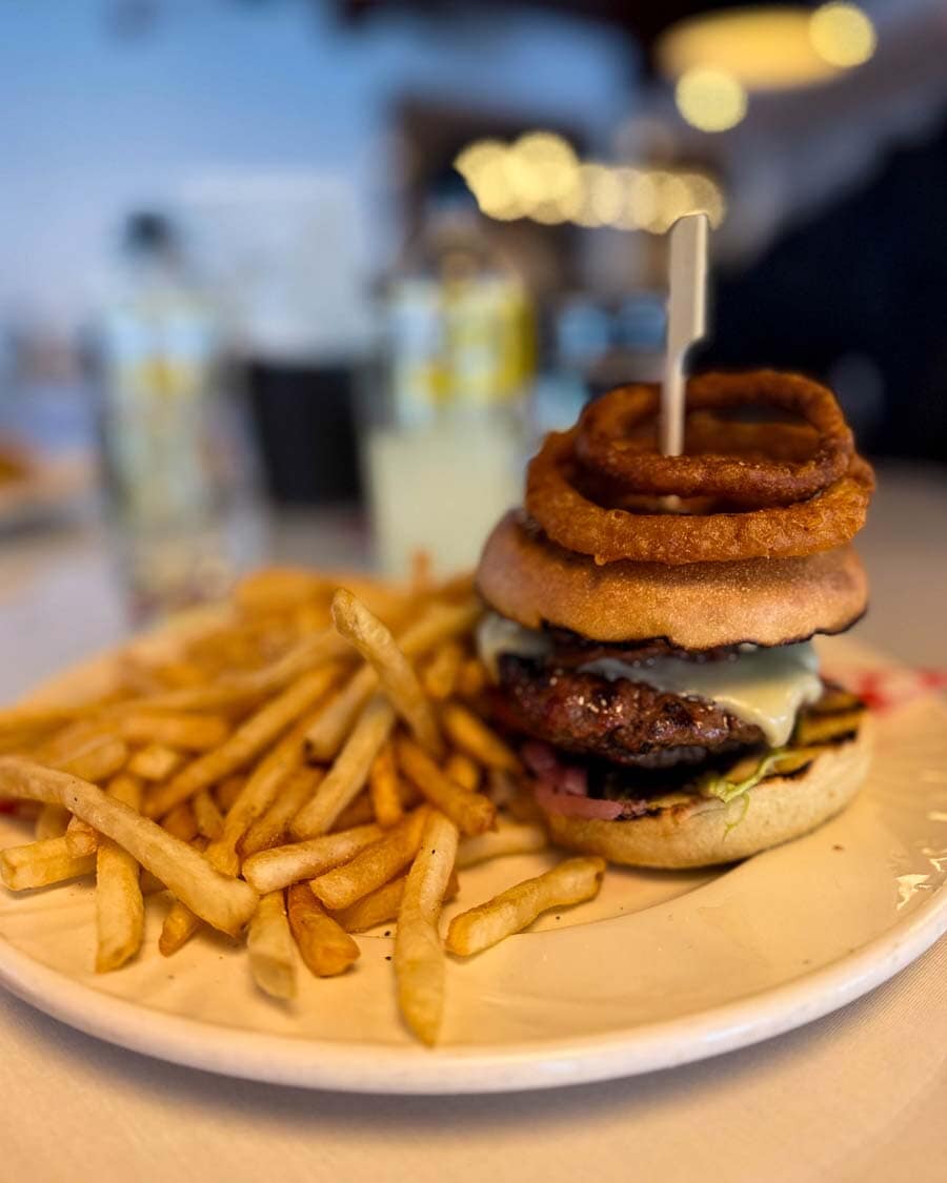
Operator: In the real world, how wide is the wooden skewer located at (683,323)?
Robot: 1.0 cm
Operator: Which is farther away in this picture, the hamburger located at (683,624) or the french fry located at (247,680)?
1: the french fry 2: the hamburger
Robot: 1
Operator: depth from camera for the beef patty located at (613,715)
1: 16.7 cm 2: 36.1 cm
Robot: 2
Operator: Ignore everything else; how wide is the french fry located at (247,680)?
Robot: 0.9 cm
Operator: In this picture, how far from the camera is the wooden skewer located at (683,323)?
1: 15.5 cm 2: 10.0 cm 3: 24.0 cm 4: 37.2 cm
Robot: 4
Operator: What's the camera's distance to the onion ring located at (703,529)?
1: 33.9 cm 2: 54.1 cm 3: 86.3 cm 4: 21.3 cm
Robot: 1
